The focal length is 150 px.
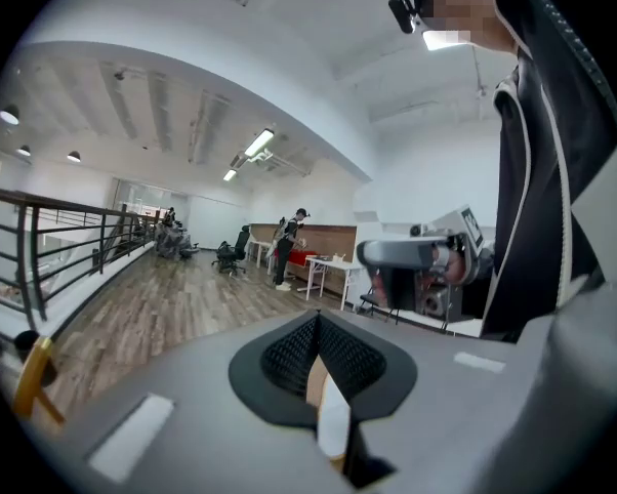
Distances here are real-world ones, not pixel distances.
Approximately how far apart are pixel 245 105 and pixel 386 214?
7.261 feet

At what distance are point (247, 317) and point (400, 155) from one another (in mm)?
3162

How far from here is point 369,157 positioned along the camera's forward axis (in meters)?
1.981

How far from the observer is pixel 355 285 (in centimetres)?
244.6

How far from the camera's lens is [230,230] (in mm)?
5808

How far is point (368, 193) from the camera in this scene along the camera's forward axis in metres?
2.191

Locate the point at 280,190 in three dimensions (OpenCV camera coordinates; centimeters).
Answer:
(-89.5, -177.7, 461.4)

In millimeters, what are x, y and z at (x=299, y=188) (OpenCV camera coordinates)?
(-238, -1552, 3887)

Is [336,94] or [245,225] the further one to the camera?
[245,225]

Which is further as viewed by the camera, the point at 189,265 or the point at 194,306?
the point at 189,265

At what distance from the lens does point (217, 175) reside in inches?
204.49

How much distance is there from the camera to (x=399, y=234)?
6.974 ft

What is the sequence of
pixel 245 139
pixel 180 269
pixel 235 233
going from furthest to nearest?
pixel 235 233 > pixel 245 139 > pixel 180 269

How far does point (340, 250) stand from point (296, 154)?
2.556 metres

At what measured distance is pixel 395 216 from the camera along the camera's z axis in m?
2.033

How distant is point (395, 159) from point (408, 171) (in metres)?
0.330

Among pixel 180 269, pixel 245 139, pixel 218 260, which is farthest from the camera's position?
pixel 218 260

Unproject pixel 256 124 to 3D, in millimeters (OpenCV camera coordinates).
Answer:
(-1150, -2612, 2676)

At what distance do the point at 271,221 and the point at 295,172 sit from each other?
1.750 metres

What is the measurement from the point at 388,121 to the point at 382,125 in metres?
0.133

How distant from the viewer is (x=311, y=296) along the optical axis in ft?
9.187

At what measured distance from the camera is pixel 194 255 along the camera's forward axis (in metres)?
4.305

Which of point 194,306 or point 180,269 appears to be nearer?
point 194,306
